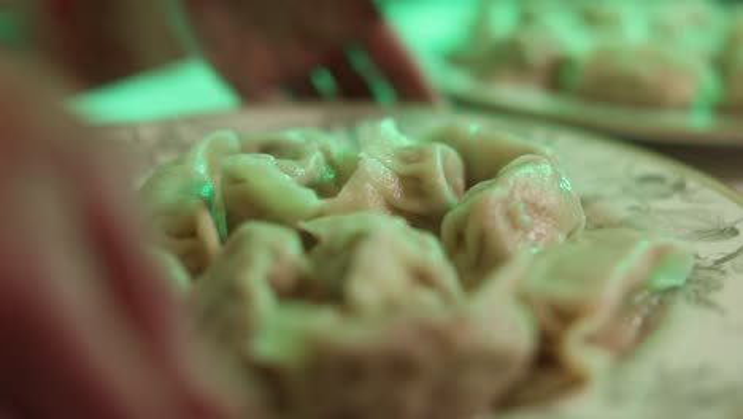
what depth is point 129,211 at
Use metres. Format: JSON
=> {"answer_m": 0.229}
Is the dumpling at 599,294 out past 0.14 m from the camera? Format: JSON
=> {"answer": true}
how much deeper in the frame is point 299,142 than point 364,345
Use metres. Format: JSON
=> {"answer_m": 0.107}
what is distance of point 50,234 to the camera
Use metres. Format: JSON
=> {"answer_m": 0.220}
